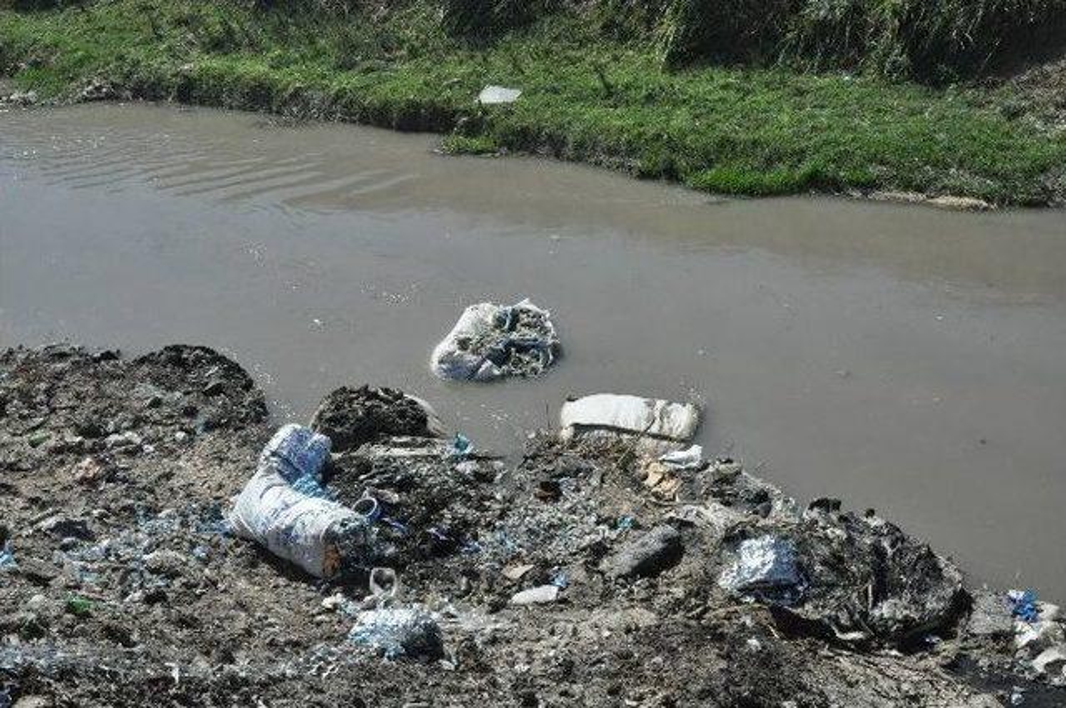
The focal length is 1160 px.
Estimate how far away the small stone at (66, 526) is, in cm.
648.8
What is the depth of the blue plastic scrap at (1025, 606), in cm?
592.6
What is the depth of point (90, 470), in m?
7.320
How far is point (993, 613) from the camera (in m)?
5.844
